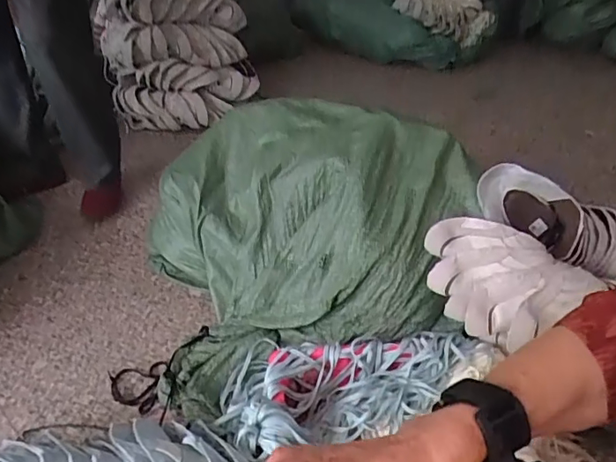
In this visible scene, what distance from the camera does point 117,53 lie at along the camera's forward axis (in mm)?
1740

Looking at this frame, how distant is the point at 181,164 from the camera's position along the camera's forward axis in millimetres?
1058

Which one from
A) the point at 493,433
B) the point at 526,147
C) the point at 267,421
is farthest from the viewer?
the point at 526,147

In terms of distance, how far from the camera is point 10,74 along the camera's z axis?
1.478 meters

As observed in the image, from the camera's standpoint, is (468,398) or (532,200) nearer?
(468,398)

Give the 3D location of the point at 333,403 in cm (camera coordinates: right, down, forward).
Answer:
(4.2, 28.3, 83.3)

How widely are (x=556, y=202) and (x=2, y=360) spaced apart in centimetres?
105.3

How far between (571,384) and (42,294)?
111.4 centimetres

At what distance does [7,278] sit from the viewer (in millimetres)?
1172

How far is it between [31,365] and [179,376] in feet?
0.979

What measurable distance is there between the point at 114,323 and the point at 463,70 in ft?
3.227

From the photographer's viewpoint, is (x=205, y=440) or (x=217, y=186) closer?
(x=205, y=440)

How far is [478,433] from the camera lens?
299mm

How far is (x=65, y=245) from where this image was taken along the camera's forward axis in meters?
1.282

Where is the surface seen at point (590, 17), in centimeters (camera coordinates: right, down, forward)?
(62.2, -47.1, 111.7)

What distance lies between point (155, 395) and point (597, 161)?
3.810 ft

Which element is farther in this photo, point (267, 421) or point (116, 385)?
point (116, 385)

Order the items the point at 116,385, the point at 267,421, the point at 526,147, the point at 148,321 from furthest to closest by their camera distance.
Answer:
1. the point at 526,147
2. the point at 148,321
3. the point at 116,385
4. the point at 267,421

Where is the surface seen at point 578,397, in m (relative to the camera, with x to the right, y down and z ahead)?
(0.176, 0.108, 0.329)

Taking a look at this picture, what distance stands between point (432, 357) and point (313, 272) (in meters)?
0.252

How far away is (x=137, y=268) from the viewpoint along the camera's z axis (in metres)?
1.177

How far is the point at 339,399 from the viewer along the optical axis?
0.818 metres

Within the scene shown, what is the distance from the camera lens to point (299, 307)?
0.942 m
